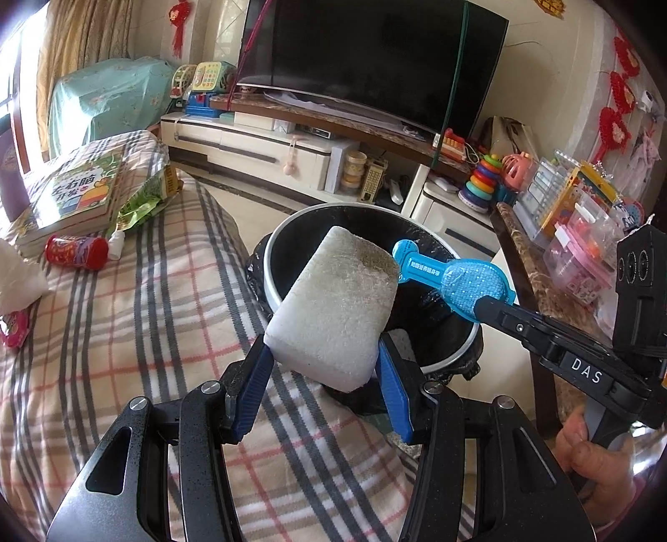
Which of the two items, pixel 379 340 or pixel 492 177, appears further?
pixel 492 177

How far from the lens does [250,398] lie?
0.08 m

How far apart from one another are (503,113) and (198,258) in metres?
1.39

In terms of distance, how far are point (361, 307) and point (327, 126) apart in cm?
102.2

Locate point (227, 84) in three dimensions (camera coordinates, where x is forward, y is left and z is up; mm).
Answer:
(1095, 530, 1079)

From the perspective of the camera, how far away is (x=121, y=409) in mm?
114

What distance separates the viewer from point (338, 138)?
3.539 ft

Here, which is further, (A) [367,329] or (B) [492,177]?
(B) [492,177]

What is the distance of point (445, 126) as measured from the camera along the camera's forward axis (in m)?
0.78

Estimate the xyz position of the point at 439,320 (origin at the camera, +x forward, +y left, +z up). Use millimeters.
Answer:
(256, -129, -51)

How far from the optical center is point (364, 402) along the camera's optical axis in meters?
0.16

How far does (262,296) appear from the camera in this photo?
0.20 metres

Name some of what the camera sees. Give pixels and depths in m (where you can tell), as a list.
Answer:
- red tube (77, 252)
- green wrapper (141, 204): 0.225 m
- plaid blanket (125, 333): 0.149 m
- pink sleeve (640, 488)

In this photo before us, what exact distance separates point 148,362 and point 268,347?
0.11m

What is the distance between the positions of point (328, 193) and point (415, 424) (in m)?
1.13

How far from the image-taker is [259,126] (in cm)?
106.1

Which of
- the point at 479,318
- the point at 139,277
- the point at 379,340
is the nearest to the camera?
the point at 379,340

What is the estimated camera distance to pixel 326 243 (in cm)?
13.5
